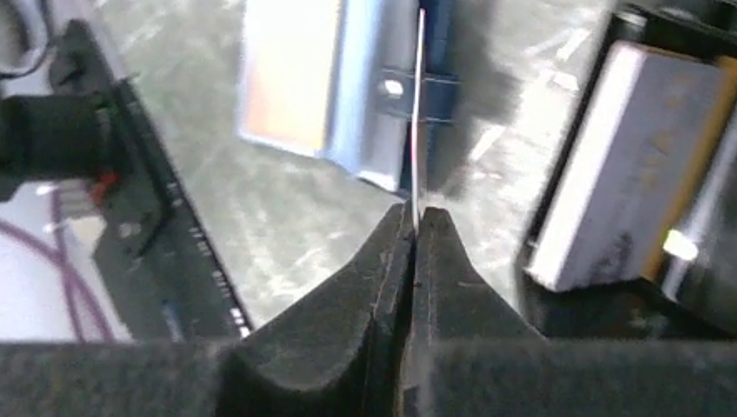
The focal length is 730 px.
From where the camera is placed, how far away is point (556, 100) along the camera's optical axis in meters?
0.296

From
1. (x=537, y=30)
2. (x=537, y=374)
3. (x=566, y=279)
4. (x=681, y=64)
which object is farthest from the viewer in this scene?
(x=537, y=30)

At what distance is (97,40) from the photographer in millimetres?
580

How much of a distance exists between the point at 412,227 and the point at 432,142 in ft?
0.718

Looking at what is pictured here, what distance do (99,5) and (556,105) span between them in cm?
41.7

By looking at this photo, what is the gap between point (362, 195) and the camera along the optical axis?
1.262ft

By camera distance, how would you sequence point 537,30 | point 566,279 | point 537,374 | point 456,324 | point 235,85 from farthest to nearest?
point 235,85 → point 537,30 → point 566,279 → point 456,324 → point 537,374

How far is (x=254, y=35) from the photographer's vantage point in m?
0.394

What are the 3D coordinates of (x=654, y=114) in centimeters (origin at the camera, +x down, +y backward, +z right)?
(-3.0, -22.6, 9.3)

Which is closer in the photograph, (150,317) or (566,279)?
(566,279)

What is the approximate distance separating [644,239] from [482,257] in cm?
8.9

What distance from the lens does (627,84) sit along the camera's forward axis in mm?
213

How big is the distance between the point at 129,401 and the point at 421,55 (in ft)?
0.940

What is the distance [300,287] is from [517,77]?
0.187 meters

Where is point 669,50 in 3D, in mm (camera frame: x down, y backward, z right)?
(-50, -220, 97)

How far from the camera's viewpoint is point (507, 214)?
0.320m

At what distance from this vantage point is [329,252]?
16.05 inches

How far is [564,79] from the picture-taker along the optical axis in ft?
0.958

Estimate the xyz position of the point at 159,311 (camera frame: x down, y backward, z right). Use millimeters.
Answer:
(70, -531, -143)

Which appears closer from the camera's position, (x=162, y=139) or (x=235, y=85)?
(x=235, y=85)

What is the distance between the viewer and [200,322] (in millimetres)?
499

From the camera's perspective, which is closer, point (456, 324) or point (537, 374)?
point (537, 374)

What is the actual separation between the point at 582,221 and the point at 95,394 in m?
0.215
